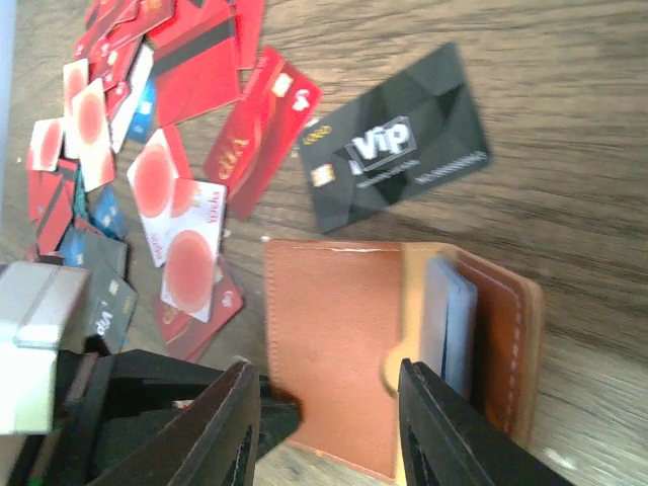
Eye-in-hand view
(1) Using screen coordinates where y increases downward, is the dy needed to move a cursor from the red card at pixel (264,124) to the credit card at pixel (198,201) positive or negative?
Solution: positive
(2) Passing an item from the spot of the black rectangular VIP card at pixel (408,137) to the spot of the red card at pixel (264,124), which image direction does it move: left or right?
Solution: left
(3) With view-space z negative in front of the camera, would the black rectangular VIP card at pixel (408,137) or the credit card at pixel (198,201) have a z of smaller magnitude? Answer the credit card at pixel (198,201) or the black rectangular VIP card at pixel (408,137).
Solution: the black rectangular VIP card
(4) In the camera image, which one lacks the other on its right side: the credit card at pixel (198,201) or the black rectangular VIP card at pixel (408,137)?
Solution: the black rectangular VIP card
